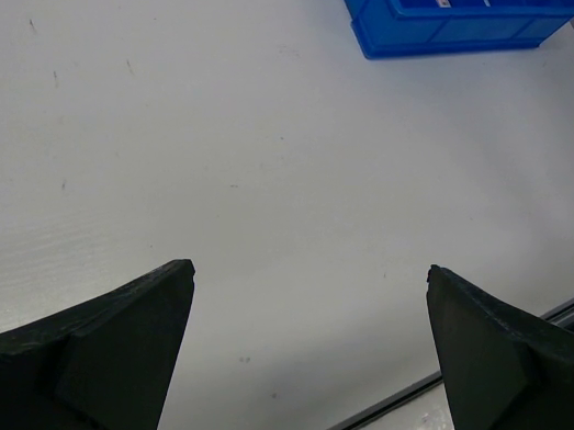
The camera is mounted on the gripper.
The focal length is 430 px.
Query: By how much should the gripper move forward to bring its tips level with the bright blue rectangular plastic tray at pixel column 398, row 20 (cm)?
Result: 39.2
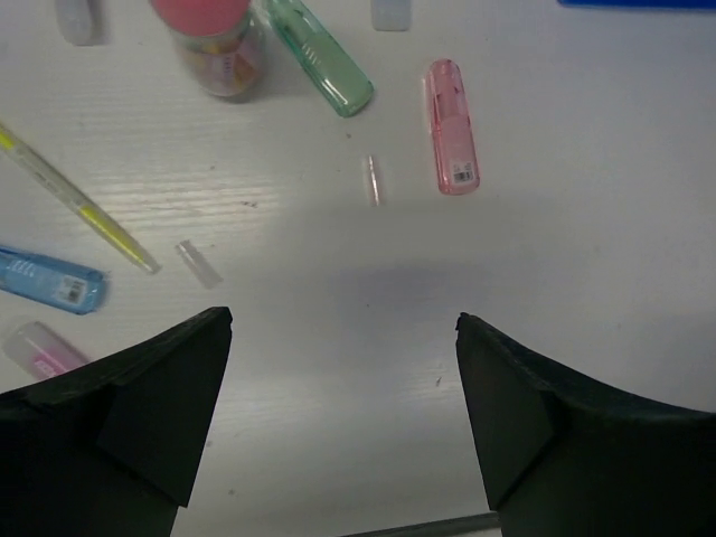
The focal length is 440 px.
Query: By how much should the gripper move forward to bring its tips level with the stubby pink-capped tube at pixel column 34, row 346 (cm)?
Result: 4.5
